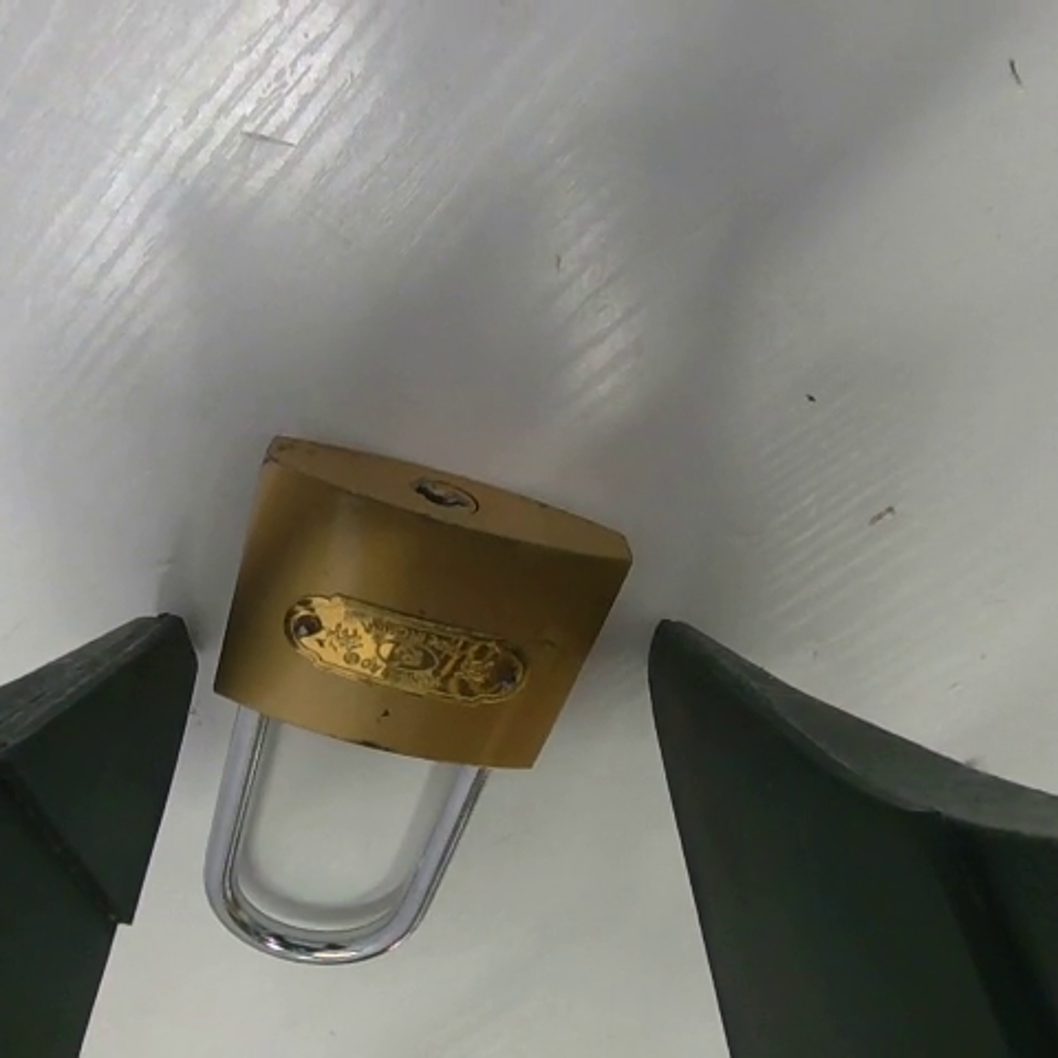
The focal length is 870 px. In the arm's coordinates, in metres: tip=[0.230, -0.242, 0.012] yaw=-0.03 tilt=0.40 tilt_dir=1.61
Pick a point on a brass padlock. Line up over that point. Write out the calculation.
Brass padlock: pixel (417, 616)
Where the gripper would land: (417, 631)
Gap right in the image: about 0.002 m
Gap up in the image: about 0.013 m
Image right, in the arm's axes = (cos(yaw), sin(yaw)) = (cos(-0.03), sin(-0.03)) = (1.000, -0.030)
Image up, in the arm's axes = (-sin(yaw), cos(yaw)) = (0.030, 1.000)
Move = gap right * image right + gap up * image up = 0.002 * (1.000, -0.030) + 0.013 * (0.030, 1.000) = (0.002, 0.013) m
Goal = tip + move = (0.230, -0.242) + (0.002, 0.013) = (0.232, -0.229) m
Distance to move = sqrt(0.002^2 + 0.013^2) = 0.013 m
Lined up already (within 0.02 m)? 0.013 < 0.02, so yes
